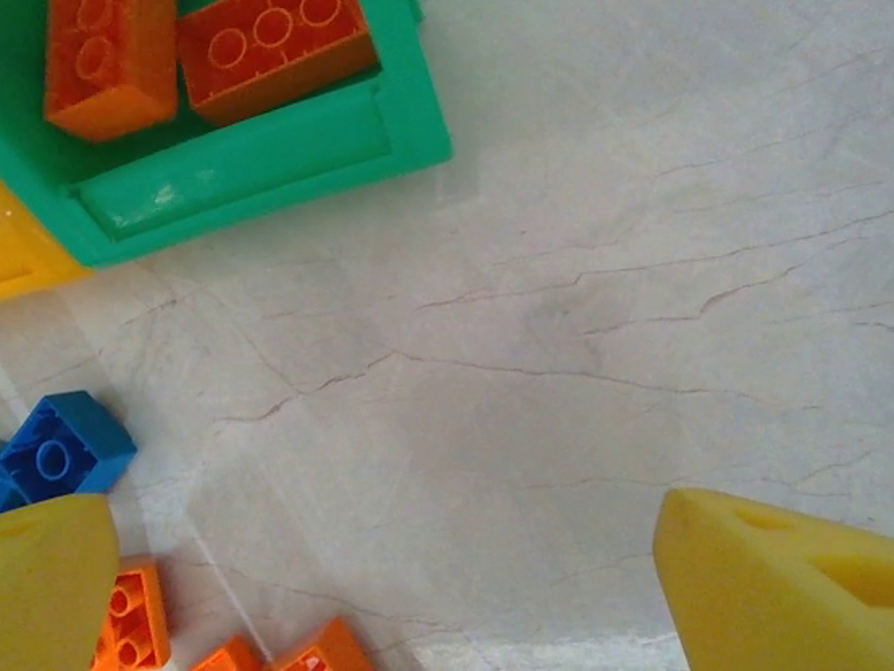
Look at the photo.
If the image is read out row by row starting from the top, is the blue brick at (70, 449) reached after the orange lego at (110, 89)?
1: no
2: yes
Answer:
2
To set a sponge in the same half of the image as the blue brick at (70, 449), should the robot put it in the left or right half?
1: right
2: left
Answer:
2
